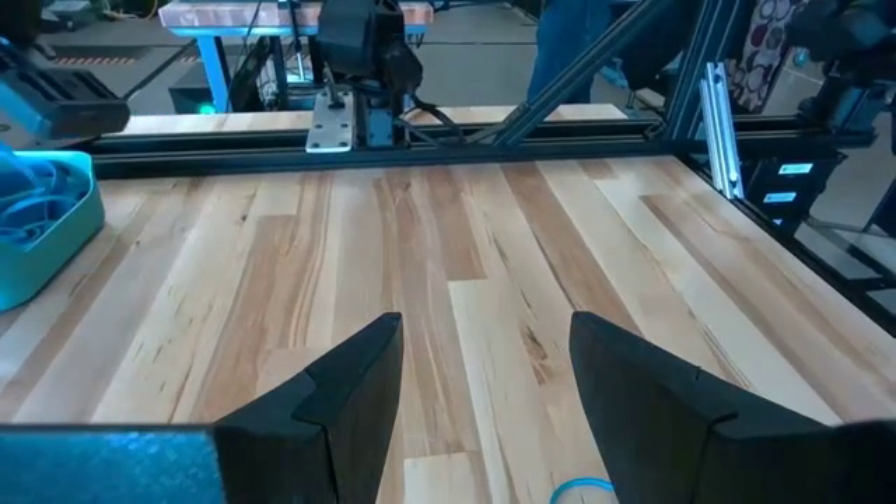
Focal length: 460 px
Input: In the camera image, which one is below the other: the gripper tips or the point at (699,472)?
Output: the point at (699,472)
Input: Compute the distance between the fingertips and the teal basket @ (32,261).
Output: 39.0cm
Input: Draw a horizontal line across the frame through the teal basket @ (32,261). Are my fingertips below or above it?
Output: below
